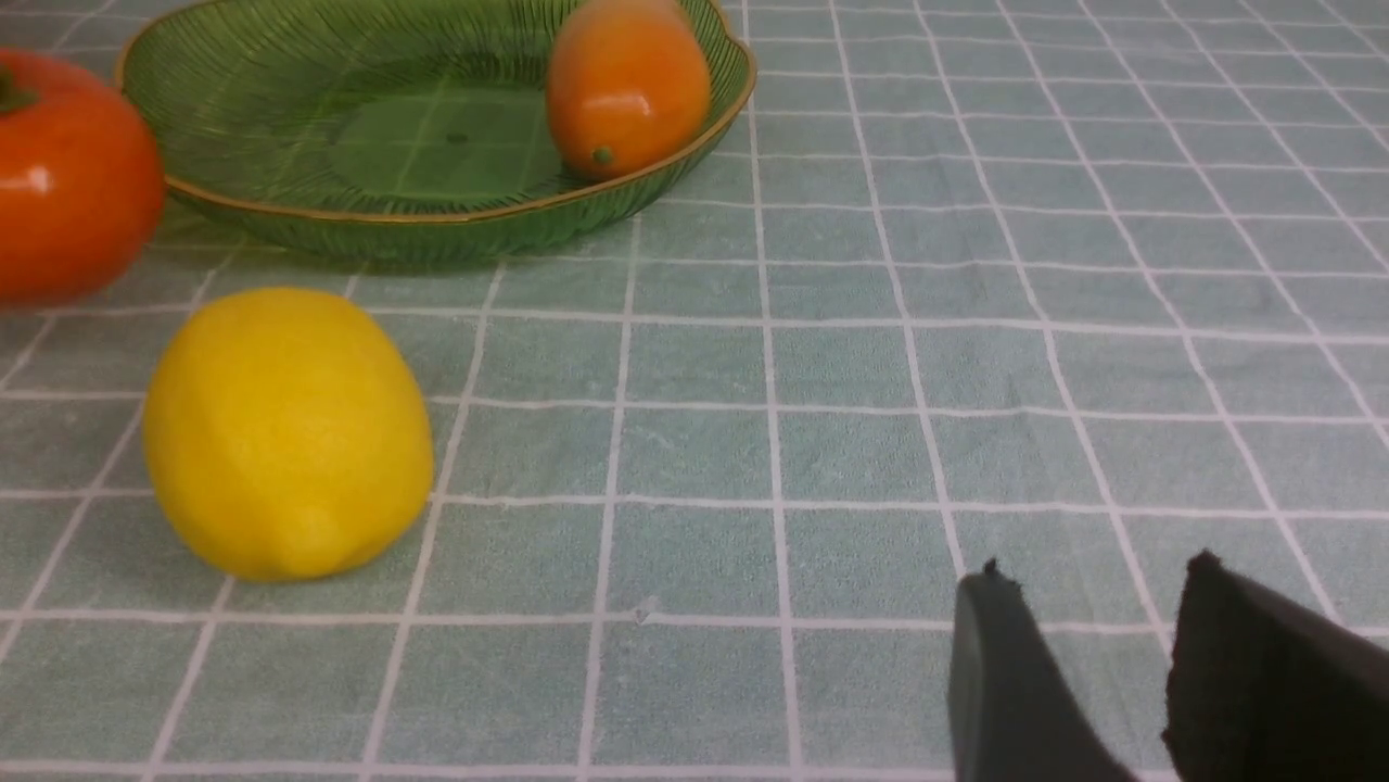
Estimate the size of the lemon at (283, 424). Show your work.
Actual size: about 7.6 cm
Edge pixels: (250, 291), (321, 577)
Apparent size = sqrt((321 - 250)^2 + (577 - 291)^2) = 295 px
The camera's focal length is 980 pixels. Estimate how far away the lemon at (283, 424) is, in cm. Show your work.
Distance from the camera = focal length * actual size / apparent size = 980 * 7.6 / 295 = 25.2 cm
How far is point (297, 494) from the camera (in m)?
0.23
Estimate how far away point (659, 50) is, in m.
0.38
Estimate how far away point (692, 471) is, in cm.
29.1
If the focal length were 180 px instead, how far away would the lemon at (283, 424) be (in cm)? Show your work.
Distance from the camera = focal length * actual size / apparent size = 180 * 7.6 / 295 = 4.6 cm
